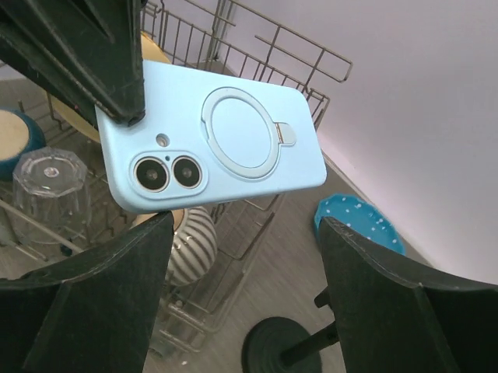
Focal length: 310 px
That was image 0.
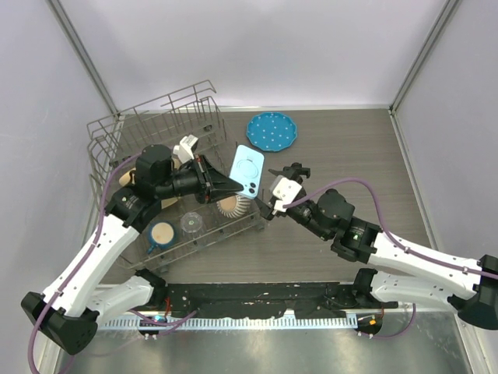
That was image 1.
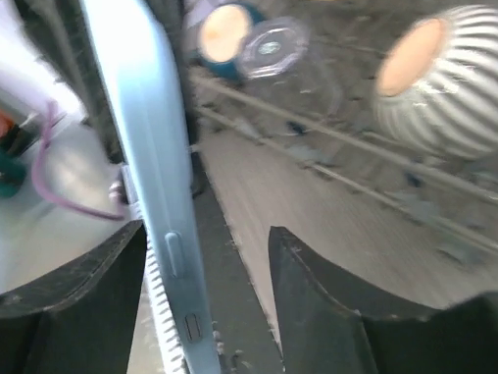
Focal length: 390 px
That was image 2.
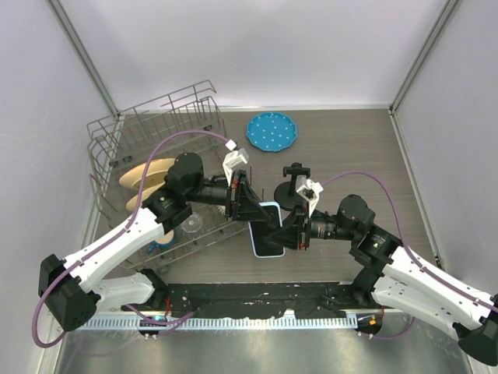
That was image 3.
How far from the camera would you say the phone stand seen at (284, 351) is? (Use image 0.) 38.9 centimetres.
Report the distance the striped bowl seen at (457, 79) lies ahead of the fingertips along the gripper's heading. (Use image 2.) 11.7 centimetres.
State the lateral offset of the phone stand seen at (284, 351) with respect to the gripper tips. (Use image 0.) Right: 4.7 centimetres.
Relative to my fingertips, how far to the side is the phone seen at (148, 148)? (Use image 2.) Left: 1.1 centimetres.
